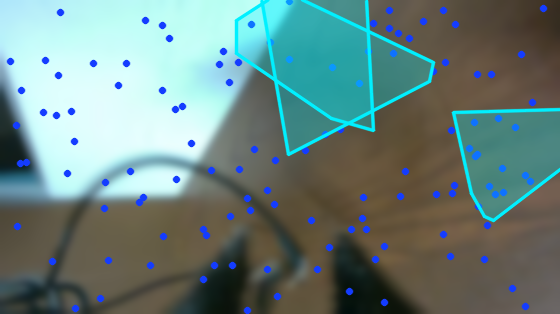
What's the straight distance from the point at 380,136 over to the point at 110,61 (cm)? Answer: 41.5
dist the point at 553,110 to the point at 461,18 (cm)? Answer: 8.9
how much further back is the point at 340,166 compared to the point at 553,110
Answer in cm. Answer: 16.0
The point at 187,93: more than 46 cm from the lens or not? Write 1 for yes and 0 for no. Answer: 1
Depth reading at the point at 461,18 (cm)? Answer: 22.1
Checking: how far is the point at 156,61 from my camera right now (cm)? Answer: 49.3
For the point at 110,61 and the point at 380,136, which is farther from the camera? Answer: point at 110,61
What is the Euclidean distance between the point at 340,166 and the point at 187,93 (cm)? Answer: 36.1
